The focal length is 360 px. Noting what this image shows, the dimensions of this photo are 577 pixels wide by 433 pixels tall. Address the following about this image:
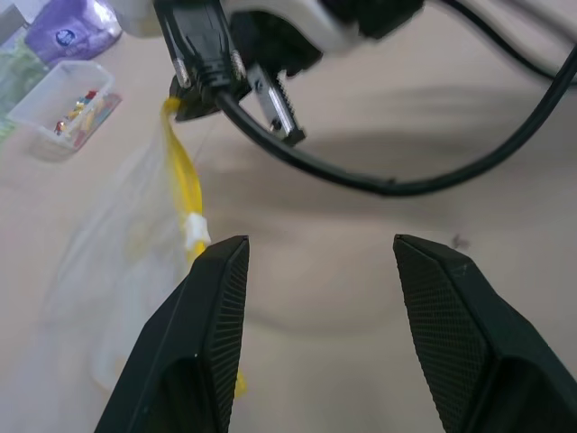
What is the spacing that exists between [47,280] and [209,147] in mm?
147

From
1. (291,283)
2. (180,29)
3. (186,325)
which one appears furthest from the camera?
(291,283)

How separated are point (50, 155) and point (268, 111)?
0.321 m

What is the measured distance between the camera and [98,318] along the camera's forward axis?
0.207m

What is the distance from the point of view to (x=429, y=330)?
0.262 feet

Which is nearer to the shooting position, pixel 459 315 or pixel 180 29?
pixel 459 315

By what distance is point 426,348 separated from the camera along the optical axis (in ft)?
0.266

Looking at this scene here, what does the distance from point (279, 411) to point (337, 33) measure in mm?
147

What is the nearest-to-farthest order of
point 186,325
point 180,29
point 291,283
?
point 186,325, point 180,29, point 291,283

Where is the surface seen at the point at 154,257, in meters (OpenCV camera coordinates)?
(-0.083, 0.023, 0.217)

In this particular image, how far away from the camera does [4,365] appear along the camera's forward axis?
0.217 meters

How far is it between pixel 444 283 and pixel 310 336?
3.78 inches

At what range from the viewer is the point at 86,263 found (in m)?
0.238

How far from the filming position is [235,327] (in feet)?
0.248

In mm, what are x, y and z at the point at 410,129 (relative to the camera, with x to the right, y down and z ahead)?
(67, -51, 199)

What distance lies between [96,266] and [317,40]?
19.8 cm

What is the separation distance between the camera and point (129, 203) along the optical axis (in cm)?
25.6

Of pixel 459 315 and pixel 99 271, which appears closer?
pixel 459 315

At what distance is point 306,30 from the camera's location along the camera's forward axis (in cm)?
12.8

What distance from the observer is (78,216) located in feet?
0.896

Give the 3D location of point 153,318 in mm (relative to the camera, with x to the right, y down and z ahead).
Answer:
(-25, 18, 66)

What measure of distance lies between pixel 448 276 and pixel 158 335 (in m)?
0.056
